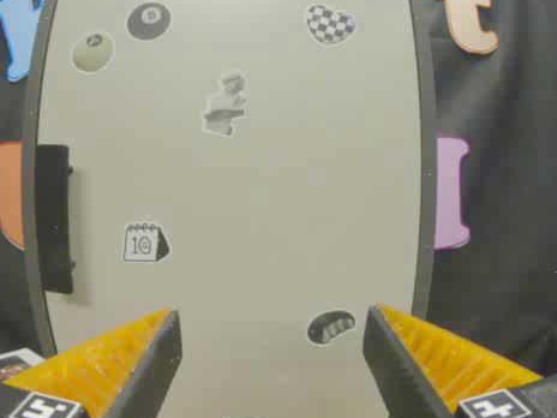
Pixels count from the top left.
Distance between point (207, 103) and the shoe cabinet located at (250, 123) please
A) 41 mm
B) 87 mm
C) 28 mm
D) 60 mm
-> A)
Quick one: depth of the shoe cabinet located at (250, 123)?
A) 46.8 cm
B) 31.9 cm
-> B)
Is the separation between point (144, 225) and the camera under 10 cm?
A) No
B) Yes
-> A)
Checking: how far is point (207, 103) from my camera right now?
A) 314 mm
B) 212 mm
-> A)
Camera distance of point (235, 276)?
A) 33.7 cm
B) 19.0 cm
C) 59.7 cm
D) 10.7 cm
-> A)
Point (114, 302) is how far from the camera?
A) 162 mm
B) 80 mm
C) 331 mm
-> C)
